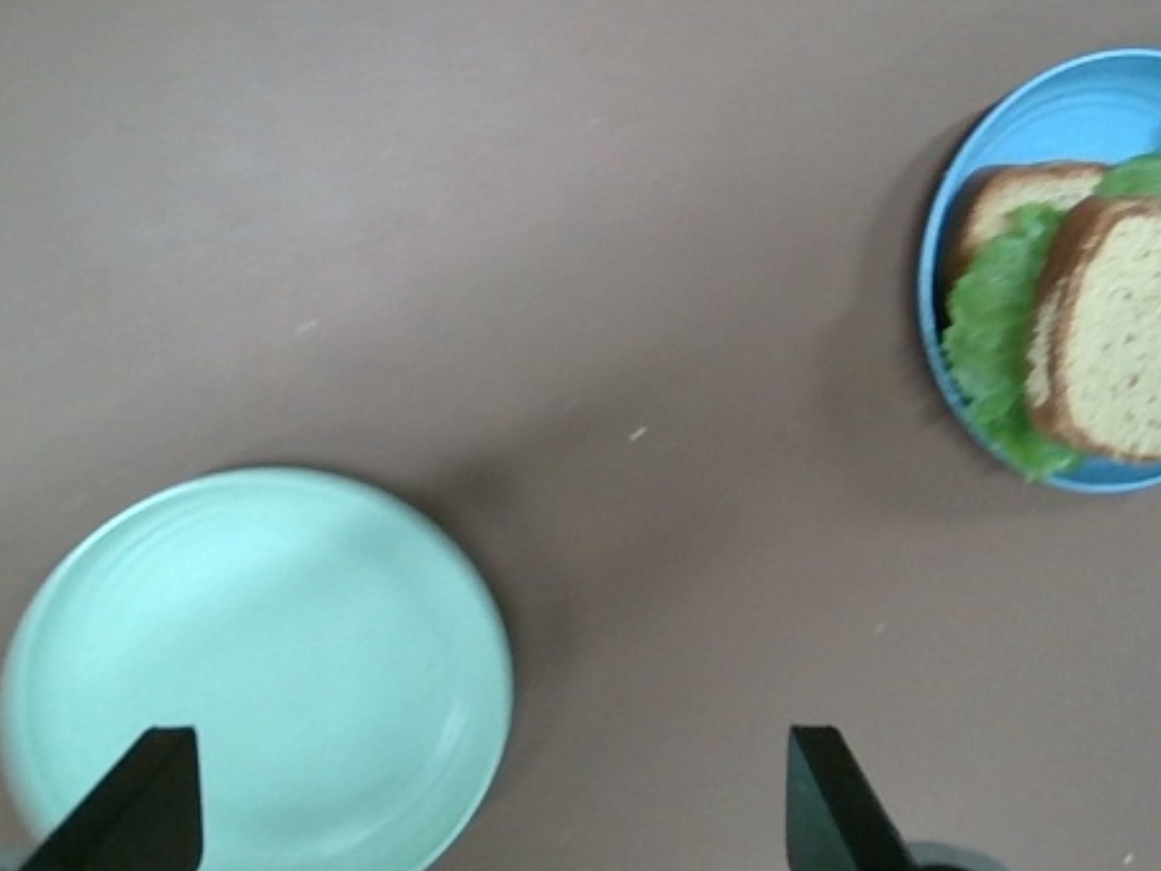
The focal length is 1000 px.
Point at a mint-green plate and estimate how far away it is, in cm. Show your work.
Position in the image: (281, 610)
Opposite edges: (66, 561), (459, 833)
Size in pixels = sqrt((459 - 66)**2 + (833 - 561)**2) = 478 px
Real size ~ 19.8 cm
Depth = focal length * real size / size in pixels = 1000 * 19.8 / 478 = 41.4 cm
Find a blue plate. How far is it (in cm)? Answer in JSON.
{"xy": [1121, 104], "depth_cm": 45.0}
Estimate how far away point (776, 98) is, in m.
0.43
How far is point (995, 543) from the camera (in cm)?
47.9
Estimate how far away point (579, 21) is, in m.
0.42
